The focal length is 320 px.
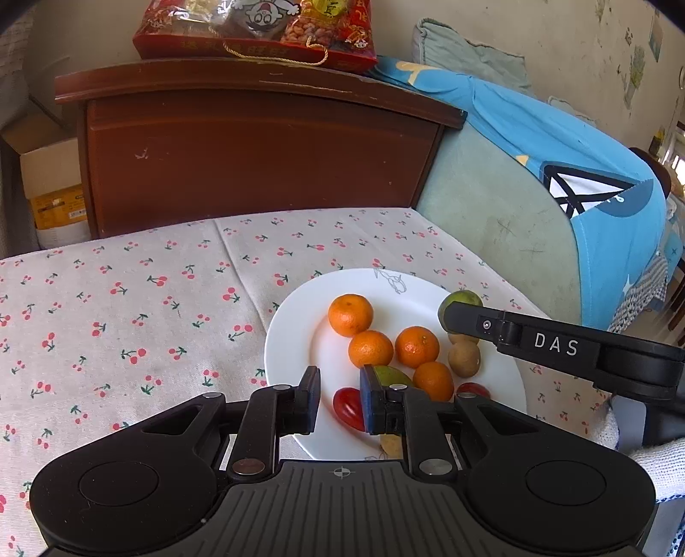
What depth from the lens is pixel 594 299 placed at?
0.264 m

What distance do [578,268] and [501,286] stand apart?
10.2cm

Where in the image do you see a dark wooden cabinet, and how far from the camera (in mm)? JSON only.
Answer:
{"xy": [256, 154], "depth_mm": 310}

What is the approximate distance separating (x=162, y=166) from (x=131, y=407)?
23.6cm

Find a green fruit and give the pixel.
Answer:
(392,376)

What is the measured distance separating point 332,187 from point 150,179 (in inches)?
8.57

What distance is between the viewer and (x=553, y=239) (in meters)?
0.298

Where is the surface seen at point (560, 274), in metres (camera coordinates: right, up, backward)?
(0.242, 0.025, -0.298)

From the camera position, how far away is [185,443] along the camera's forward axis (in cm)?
6.5

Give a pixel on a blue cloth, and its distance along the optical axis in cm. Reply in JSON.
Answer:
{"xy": [556, 142], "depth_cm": 26.8}

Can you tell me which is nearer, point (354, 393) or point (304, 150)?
point (354, 393)

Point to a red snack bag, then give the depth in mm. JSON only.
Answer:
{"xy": [256, 30], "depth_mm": 344}

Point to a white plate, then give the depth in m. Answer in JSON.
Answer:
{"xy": [291, 338], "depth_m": 0.215}

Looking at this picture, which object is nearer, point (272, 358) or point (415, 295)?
point (272, 358)

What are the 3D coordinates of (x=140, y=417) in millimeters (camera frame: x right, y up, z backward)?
(-120, -71, -152)

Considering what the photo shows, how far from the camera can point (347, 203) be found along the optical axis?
411mm

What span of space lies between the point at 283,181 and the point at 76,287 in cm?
24.7

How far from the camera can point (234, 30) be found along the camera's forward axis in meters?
0.333

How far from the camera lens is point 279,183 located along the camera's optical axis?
34.7 cm

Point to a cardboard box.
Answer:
[51,188]

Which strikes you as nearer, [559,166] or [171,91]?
[171,91]

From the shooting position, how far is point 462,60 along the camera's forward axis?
509 millimetres

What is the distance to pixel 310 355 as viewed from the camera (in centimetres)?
21.4
